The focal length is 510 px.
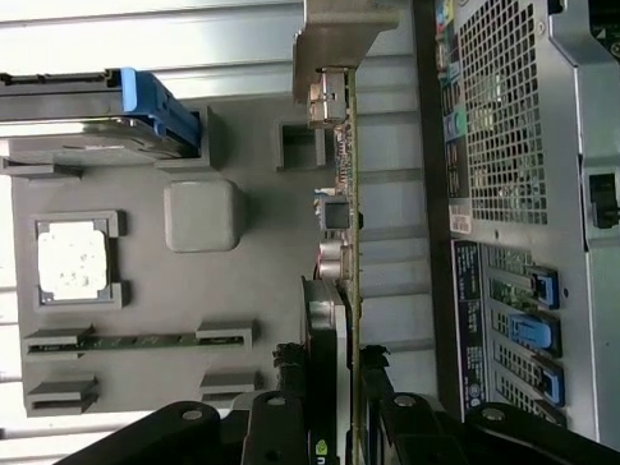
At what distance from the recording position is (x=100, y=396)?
34.3 cm

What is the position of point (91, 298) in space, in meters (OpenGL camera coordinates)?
(-0.142, -0.043, -0.326)

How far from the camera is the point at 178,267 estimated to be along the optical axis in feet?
1.119

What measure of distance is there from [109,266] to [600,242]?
277mm

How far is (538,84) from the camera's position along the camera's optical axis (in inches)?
8.06

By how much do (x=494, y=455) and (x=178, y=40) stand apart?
321 mm

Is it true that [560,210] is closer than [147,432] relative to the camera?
No

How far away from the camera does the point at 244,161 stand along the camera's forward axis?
13.41 inches

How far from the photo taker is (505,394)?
1.031ft

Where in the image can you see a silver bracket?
(339, 22)

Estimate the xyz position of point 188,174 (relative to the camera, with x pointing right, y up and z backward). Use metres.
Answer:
(-0.082, 0.039, -0.337)

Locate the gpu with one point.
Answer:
[344, 196]

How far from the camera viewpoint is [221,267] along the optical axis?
1.125ft

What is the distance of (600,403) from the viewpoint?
187mm

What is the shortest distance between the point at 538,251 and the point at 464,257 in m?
0.117

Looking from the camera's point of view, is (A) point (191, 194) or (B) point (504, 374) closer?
(A) point (191, 194)

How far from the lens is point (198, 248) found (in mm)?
201

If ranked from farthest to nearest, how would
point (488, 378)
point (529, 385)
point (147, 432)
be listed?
point (488, 378) → point (529, 385) → point (147, 432)

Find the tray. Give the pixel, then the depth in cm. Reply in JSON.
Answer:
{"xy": [151, 284], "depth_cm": 34.1}

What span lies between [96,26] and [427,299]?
296mm
